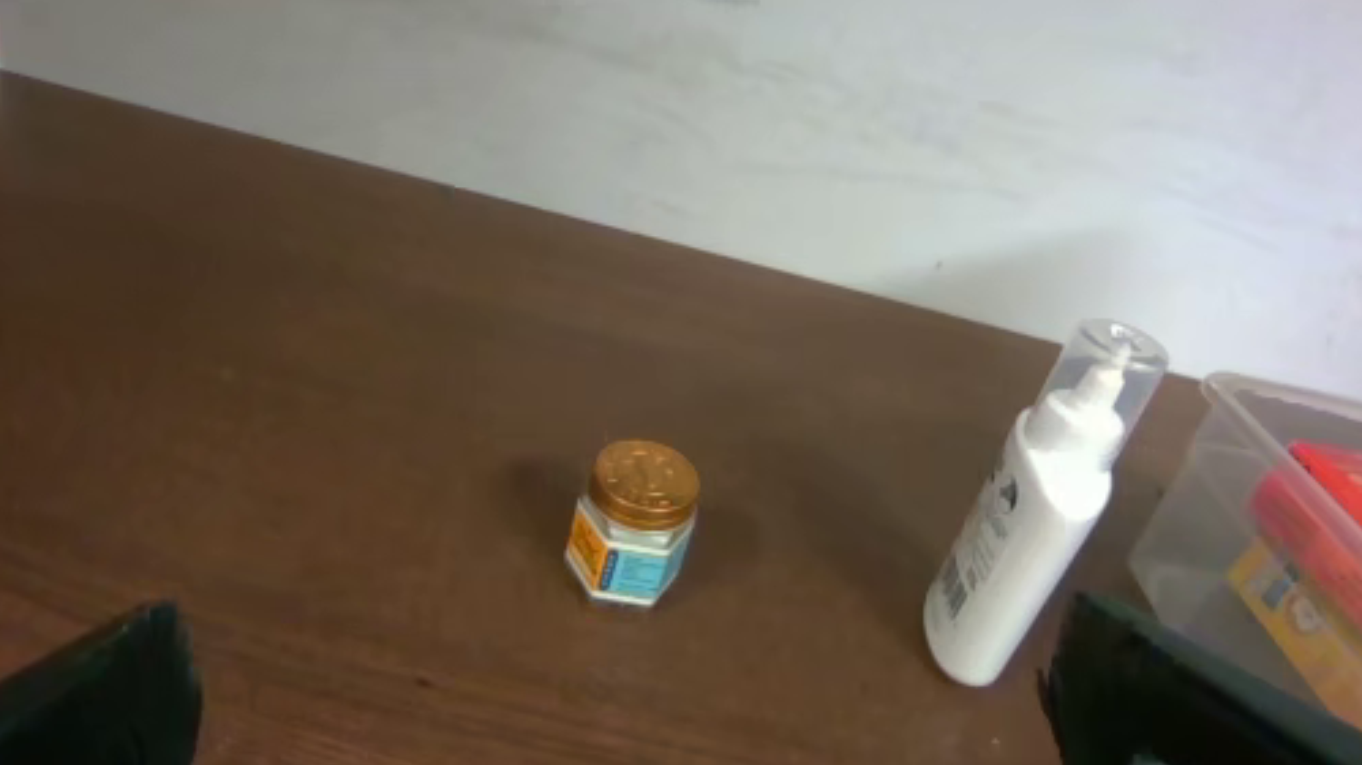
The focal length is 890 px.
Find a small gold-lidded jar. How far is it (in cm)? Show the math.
Pixel: (633, 524)
Edges: (611, 599), (655, 444)
Span in pixels = sqrt((655 - 611)^2 + (599 - 444)^2) = 161 px
Physical span: about 5.9 cm
Depth = focal length * physical span / span in pixels = 890 * 5.9 / 161 = 32.6 cm
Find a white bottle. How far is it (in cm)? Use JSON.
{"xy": [1044, 496], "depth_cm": 29.0}
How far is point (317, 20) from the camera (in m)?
0.608
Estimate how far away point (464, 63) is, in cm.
60.7
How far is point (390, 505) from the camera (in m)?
0.354
